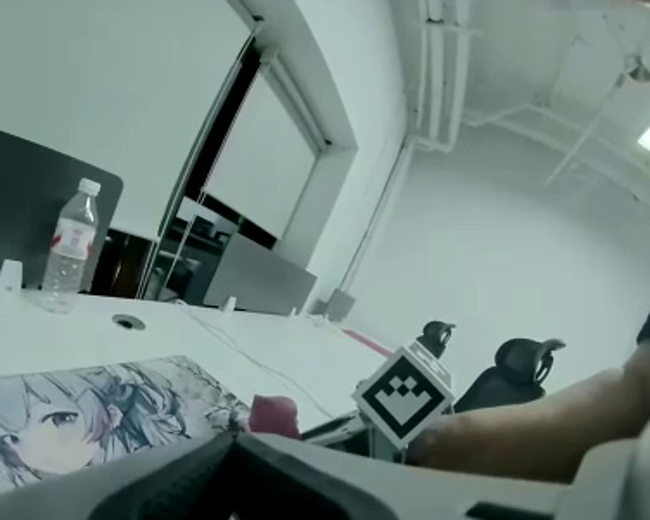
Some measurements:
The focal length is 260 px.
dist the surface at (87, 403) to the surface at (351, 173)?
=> Taking depth into account, the surface at (87, 403) and the surface at (351, 173) are 166.5 centimeters apart.
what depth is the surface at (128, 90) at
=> The estimated depth of the surface at (128, 90) from the camera is 48.7 centimeters.
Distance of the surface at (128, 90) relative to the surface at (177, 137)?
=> The segment joining the surface at (177, 137) and the surface at (128, 90) has a length of 19.7 centimeters.
